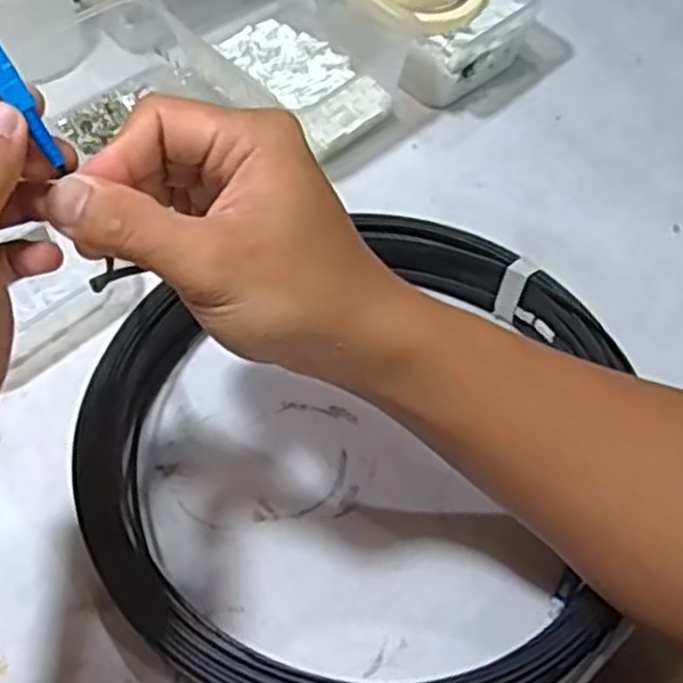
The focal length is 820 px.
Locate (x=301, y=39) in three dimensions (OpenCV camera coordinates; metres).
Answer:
(-0.031, -0.232, 0.619)

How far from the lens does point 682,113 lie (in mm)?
583

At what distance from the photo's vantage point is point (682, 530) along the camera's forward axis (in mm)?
305

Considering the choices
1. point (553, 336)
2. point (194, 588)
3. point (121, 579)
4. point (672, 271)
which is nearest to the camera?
point (121, 579)

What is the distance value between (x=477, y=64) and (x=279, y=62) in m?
0.15

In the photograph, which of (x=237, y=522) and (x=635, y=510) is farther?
(x=237, y=522)

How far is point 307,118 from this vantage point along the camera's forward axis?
57.0 cm

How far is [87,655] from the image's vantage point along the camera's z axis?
15.07 inches

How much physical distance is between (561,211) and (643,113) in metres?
0.12

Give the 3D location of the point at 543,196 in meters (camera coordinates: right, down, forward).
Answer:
(0.134, -0.097, 0.547)

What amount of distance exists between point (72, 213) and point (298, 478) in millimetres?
214

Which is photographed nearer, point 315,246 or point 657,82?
point 315,246

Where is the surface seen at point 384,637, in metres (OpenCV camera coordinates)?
(0.020, 0.136, 0.386)

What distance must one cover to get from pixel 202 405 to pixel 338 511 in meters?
0.10

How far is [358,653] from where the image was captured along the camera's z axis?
38.1 cm

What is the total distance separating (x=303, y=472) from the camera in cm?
43.6

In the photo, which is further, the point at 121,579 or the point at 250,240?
the point at 121,579

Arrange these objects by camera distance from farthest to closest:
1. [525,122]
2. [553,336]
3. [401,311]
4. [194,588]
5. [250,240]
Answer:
[525,122], [553,336], [194,588], [401,311], [250,240]

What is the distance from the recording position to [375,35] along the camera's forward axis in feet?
1.99

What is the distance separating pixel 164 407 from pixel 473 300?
0.19 m

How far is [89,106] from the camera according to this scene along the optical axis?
586 millimetres

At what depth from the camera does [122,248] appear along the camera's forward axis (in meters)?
0.26

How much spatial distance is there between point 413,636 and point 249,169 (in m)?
0.23
